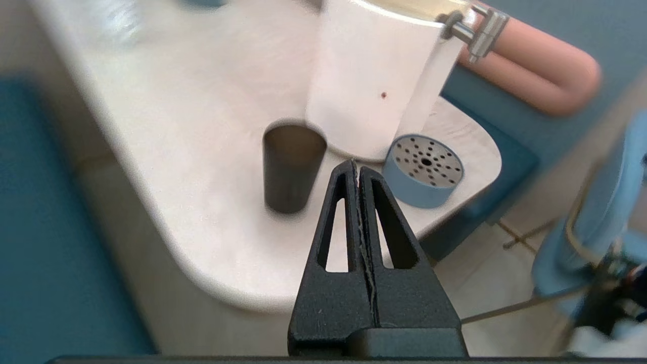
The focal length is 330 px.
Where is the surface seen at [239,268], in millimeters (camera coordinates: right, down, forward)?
(-106, 101, 417)

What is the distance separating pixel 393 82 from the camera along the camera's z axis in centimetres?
46.2

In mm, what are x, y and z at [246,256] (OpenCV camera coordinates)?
(-100, 89, 432)

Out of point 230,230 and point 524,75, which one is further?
point 524,75

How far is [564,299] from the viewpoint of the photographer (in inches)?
34.75

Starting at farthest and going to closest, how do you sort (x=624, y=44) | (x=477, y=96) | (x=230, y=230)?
(x=477, y=96) > (x=624, y=44) > (x=230, y=230)

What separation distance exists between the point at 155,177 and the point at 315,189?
0.242 m

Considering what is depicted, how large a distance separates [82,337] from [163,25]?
71.4cm

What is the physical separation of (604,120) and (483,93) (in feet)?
1.330

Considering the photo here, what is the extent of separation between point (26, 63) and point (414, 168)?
1214mm

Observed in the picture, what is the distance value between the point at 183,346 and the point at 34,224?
536 mm

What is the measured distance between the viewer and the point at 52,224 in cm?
71.0

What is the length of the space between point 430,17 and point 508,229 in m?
1.434

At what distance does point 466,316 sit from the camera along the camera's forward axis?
1.250 metres

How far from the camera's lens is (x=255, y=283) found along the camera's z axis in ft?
1.336

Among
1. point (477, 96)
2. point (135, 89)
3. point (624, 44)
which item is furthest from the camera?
point (477, 96)

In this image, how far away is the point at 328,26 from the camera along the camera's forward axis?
47.2 cm

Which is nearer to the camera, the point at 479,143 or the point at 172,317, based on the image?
the point at 479,143

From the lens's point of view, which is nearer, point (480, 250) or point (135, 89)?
point (135, 89)

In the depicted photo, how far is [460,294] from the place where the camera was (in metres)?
1.306

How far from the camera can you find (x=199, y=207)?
470mm

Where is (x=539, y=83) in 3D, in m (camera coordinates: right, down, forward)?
(0.750, -0.363, 1.144)

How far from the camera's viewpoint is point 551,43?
1076 millimetres
